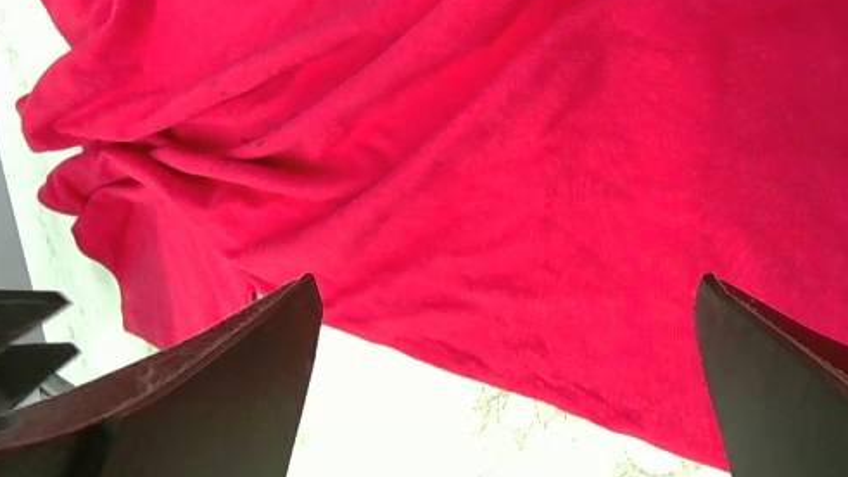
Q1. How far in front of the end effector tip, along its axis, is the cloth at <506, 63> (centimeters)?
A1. 11.2 cm

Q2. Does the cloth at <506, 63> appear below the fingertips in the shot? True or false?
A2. false

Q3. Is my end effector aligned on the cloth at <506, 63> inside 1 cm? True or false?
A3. false

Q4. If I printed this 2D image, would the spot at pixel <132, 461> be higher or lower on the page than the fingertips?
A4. lower

